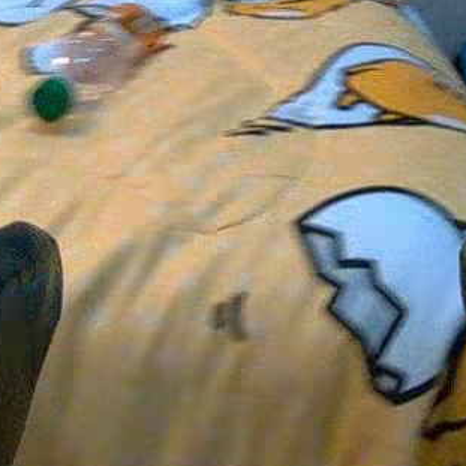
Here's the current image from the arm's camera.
Question: Would a 60 mm slot accommodate the green cap at (53, 99) widthwise? (yes/no)
Answer: yes

Question: How far is the bottle at (92, 62) to the green cap at (53, 99)? I need it in mm. No need to be exact. Tell me briefly.
Answer: Going straight from the bottle at (92, 62) to the green cap at (53, 99) covers 57 mm.

Question: i need the depth for the green cap at (53, 99)
I need it in mm. No need to be exact. Tell me briefly.
Answer: The estimated depth of the green cap at (53, 99) from the camera is 416 mm.

Question: Please report the distance between the lens and the bottle at (92, 62). I need it in mm. No need to be exact. Tell me briefly.
Answer: The range from the camera to the bottle at (92, 62) is 457 mm.

